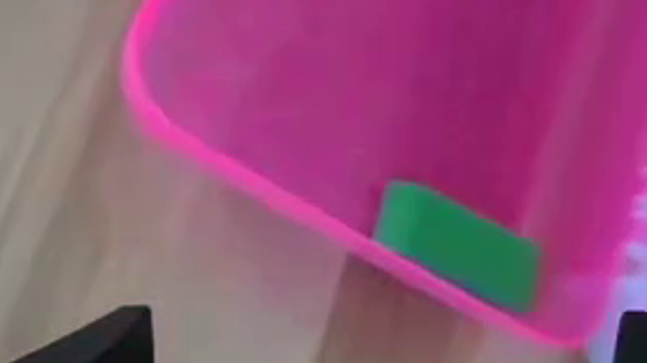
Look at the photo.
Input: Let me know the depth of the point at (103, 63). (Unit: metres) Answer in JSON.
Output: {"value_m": 0.191}
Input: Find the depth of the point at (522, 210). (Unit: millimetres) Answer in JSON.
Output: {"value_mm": 214}
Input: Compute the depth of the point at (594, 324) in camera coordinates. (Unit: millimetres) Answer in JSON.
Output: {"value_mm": 190}
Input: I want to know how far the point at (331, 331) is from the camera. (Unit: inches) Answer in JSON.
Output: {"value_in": 7.5}
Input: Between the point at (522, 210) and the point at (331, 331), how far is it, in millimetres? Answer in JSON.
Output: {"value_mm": 66}
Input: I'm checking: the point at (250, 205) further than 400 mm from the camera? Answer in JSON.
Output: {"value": false}
